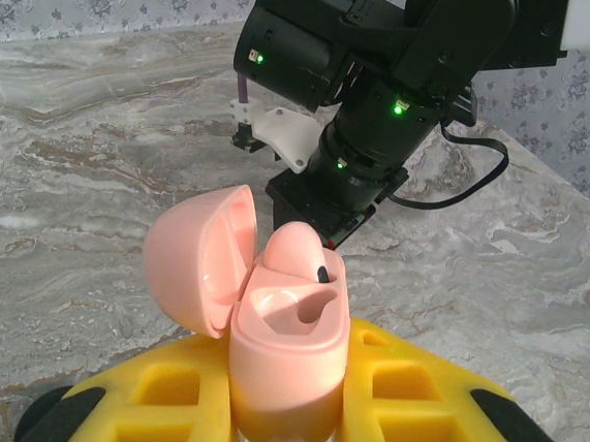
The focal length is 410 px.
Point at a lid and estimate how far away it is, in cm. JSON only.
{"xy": [196, 256], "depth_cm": 6.2}
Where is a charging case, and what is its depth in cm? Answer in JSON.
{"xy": [285, 339], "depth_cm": 6.3}
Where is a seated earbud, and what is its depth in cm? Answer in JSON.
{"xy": [297, 250], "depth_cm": 8.2}
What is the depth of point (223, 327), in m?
0.071
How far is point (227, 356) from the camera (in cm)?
7.2
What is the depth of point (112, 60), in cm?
50.8
